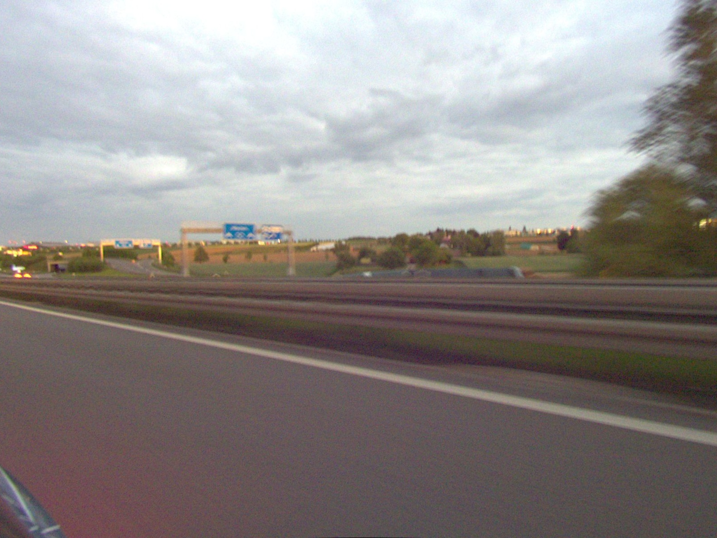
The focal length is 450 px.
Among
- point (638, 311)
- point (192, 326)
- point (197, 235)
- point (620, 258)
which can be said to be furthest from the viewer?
point (197, 235)

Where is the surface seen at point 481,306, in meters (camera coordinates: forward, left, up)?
(9.45, -2.61, -0.78)

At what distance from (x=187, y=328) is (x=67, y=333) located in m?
3.10

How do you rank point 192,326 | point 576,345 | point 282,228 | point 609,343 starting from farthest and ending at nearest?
point 282,228
point 192,326
point 576,345
point 609,343

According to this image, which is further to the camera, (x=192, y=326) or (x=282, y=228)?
(x=282, y=228)

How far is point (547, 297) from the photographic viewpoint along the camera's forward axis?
585 cm

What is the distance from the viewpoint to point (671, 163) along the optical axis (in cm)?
5210

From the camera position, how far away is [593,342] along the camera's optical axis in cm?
532

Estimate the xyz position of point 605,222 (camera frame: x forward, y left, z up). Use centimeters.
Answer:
(4736, -2648, 485)

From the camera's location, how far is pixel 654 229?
3797 cm

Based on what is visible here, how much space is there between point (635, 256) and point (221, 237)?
5129 centimetres

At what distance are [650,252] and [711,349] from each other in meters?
39.6

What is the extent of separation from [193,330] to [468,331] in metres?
7.38

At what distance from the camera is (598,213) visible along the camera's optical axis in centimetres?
4733

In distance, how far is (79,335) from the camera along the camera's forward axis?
1119cm

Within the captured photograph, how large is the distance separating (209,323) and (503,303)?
25.2 feet

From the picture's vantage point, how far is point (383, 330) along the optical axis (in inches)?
367

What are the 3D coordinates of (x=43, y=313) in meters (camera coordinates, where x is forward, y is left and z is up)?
(18.40, 12.73, -1.76)

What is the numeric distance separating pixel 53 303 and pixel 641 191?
164 feet

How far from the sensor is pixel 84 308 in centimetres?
1927

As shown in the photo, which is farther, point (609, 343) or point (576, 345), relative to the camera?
point (576, 345)

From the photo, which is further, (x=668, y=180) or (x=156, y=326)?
(x=668, y=180)

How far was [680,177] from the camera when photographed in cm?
4350
